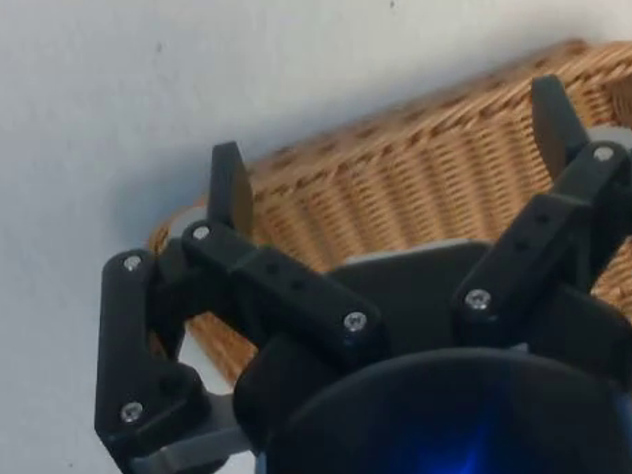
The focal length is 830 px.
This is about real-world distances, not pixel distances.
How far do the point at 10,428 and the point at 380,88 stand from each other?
391 millimetres

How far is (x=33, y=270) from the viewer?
53.6 centimetres

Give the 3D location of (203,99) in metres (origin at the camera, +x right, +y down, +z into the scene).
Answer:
(-0.063, -0.077, 0.464)

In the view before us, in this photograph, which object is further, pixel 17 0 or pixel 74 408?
pixel 74 408

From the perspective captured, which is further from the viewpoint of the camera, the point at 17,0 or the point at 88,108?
the point at 88,108

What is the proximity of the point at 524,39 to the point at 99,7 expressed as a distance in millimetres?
224

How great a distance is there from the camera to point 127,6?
1.406 feet

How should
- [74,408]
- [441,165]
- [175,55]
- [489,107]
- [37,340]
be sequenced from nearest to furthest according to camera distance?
[489,107]
[175,55]
[441,165]
[37,340]
[74,408]

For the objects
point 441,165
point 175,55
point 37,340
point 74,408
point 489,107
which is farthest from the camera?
point 74,408

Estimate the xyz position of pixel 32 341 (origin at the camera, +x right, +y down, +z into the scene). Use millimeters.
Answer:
(-198, 73, 575)

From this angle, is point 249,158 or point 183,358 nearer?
point 249,158

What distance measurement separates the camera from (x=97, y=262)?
534 mm

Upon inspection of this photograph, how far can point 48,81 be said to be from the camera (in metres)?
0.452

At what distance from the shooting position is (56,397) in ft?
2.009

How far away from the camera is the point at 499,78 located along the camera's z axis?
17.31 inches

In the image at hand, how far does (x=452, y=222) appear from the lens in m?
0.513

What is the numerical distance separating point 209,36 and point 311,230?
134mm

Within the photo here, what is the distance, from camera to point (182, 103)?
0.465m

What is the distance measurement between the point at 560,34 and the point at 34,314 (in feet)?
1.227

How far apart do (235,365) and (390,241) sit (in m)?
0.122

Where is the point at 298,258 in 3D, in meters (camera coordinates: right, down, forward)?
(-0.011, 0.013, 0.520)

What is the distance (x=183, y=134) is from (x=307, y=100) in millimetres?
74

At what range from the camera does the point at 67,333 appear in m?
0.572
